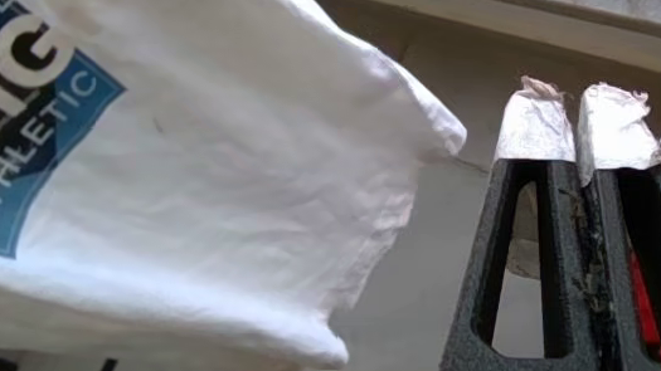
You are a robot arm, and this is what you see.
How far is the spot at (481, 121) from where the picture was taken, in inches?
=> It's about 58.7 inches away.
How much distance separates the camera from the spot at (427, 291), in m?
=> Its depth is about 1.444 meters.
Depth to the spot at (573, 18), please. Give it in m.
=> Looks like 1.215 meters.
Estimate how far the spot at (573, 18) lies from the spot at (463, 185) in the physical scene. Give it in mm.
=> 390 millimeters or so.
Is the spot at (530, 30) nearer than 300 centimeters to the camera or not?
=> Yes
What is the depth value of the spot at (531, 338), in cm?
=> It's about 127.4 centimeters away.
